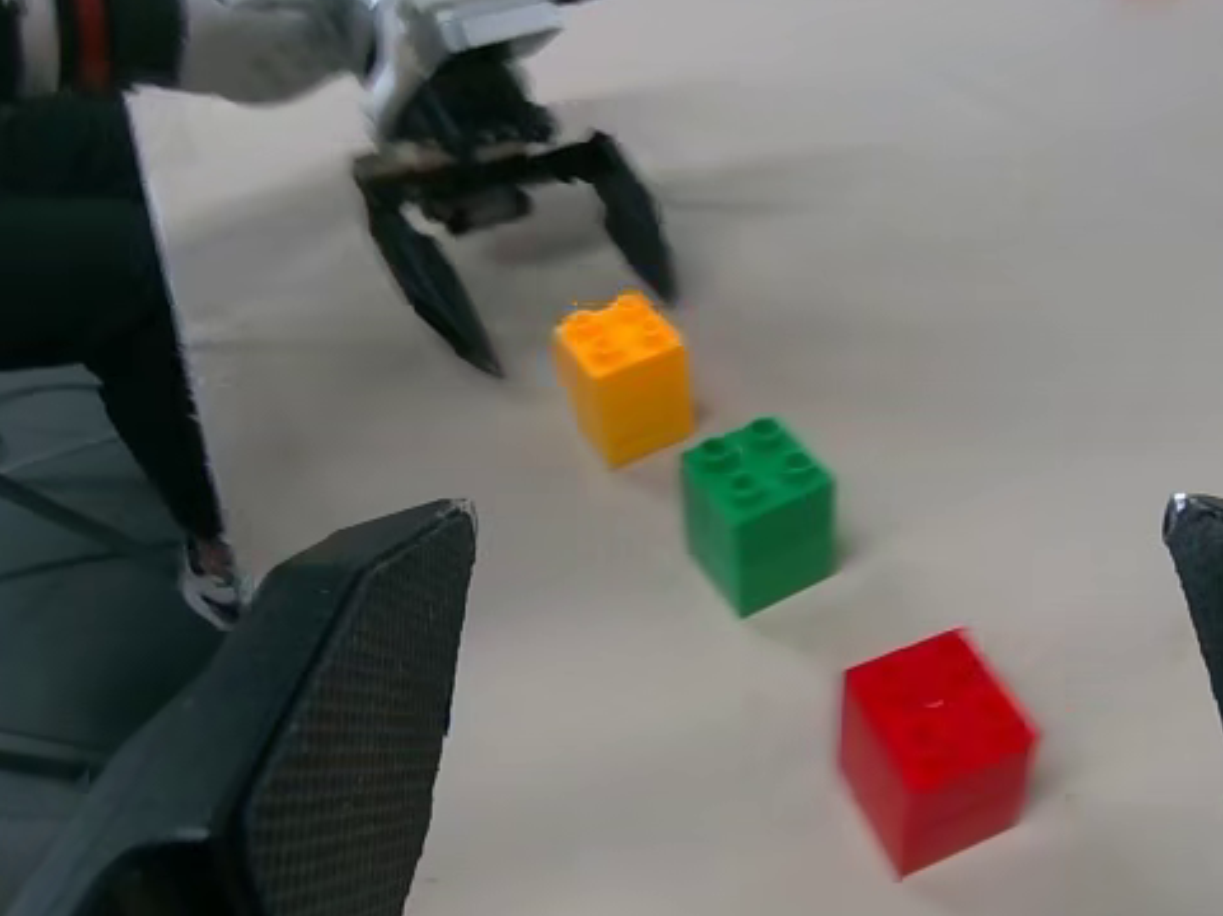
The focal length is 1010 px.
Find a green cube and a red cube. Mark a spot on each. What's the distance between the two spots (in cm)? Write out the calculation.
Green cube: at (758, 502), depth ≈ 24.8 cm
Red cube: at (939, 744), depth ≈ 19.5 cm
Gap across the image ≈ 5.4 cm
Depth gap = 24.8 − 19.5 = 5.3 cm
Straight-line distance = √(gap across the image² + depth gap²) = √(5.4² + 5.3²) = 7.6 cm
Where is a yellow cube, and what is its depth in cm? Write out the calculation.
Position in the image: (619, 352)
Opposite edges: (600, 310), (656, 449)
Apparent size = √((656 − 600)² + (449 − 310)²) = 150 px
Real size ≈ 4.6 cm
Distance from the camera = focal length × real size / apparent size = 1010 × 4.6 / 150 = 31.0 cm
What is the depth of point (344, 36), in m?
0.355
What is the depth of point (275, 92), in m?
0.366
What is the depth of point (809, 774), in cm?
22.8
